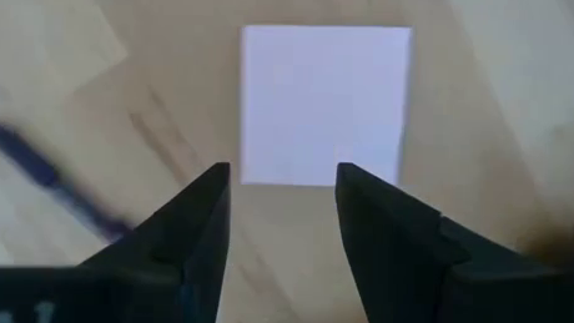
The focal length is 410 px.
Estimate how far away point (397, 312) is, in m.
0.075
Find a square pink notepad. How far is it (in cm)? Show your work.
Position in the image: (326, 104)
Edges: (241, 105), (406, 107)
Size in pixels = sqrt((406 - 241)^2 + (107 - 105)^2) = 165 px
Actual size: about 7.9 cm
Distance = focal length * actual size / size in pixels = 410 * 7.9 / 165 = 19.6 cm
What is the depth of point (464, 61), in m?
0.188
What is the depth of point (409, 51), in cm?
18.8
